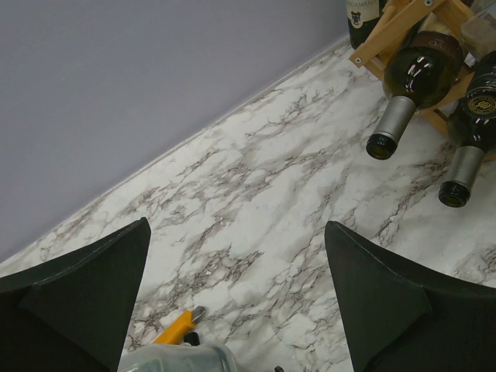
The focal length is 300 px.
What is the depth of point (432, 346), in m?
0.066
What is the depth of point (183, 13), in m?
0.528
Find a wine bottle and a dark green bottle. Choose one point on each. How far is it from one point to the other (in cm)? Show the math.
Wine bottle: at (421, 74), depth ≈ 32.1 cm
Dark green bottle: at (470, 145), depth ≈ 34.5 cm
Gap across the image ≈ 10.1 cm
Depth gap = 34.5 - 32.1 = 2.4 cm
Distance = √(gap across the image² + depth gap²) = √(10.1² + 2.4²) = 10.4 cm
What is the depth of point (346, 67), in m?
0.632
